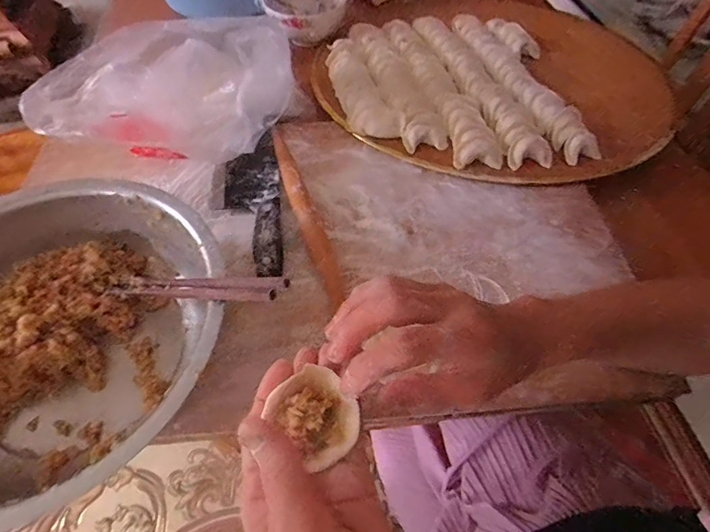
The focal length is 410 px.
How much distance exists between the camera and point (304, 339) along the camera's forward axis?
15.47 inches

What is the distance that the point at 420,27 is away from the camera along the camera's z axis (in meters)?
0.70

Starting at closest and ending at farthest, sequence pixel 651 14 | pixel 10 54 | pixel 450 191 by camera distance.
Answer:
1. pixel 450 191
2. pixel 651 14
3. pixel 10 54

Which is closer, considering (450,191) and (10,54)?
(450,191)

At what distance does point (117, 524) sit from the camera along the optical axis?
0.94 meters

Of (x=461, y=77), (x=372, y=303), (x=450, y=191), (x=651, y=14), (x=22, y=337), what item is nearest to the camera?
(x=372, y=303)

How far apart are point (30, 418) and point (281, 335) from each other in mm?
217

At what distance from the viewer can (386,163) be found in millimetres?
518

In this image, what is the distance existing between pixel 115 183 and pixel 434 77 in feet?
1.44

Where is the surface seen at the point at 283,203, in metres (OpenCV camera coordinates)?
(-0.080, -0.070, 0.463)

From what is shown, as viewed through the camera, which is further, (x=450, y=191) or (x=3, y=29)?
(x=3, y=29)

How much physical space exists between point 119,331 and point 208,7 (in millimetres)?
644

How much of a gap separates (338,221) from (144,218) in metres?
0.20

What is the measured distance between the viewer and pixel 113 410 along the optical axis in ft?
1.14

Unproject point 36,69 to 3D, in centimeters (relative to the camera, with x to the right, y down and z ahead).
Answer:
(-128.5, -79.5, 166.6)

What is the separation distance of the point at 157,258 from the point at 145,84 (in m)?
0.23

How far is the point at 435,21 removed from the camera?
0.70 meters

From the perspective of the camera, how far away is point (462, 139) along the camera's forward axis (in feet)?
1.67

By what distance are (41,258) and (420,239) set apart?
373mm

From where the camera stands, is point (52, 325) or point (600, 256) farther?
point (600, 256)

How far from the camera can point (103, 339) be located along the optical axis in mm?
379

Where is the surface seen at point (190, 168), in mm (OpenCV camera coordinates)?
(-202, -120, 506)

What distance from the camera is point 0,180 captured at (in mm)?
1051
